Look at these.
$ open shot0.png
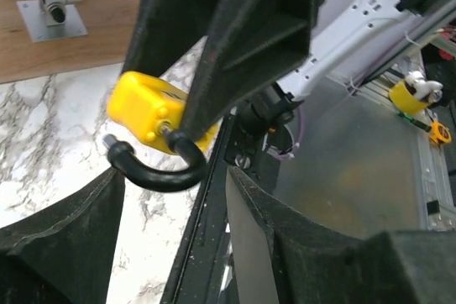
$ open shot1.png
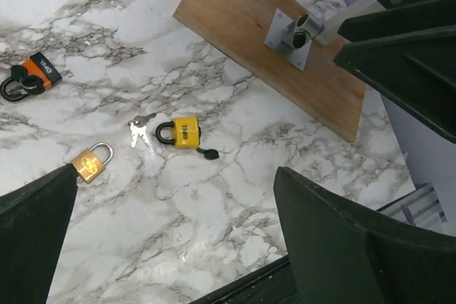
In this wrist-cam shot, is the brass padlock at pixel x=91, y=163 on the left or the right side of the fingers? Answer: left
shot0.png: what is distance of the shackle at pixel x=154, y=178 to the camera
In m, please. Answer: approximately 0.11 m
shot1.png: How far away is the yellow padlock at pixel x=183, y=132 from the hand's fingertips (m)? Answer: approximately 0.34 m
